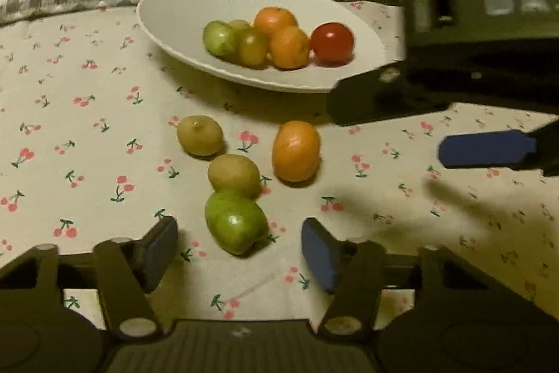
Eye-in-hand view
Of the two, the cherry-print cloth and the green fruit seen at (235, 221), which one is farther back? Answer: Looks like the cherry-print cloth.
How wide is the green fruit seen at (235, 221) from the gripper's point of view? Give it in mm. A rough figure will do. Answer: Looks like 25mm.
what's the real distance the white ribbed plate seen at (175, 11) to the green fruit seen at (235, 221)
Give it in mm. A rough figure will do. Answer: 204mm or so.
